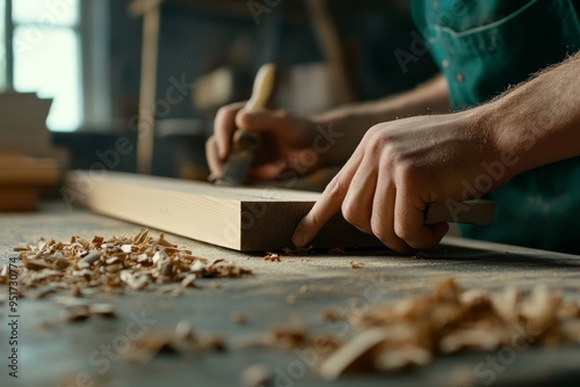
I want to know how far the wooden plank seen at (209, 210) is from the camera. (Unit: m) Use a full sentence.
The distance from the camera to the wooden plank seen at (209, 210) comes out to 0.835 meters.
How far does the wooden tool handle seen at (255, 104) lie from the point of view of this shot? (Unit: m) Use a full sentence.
The wooden tool handle seen at (255, 104) appears at a camera distance of 1.082 meters.
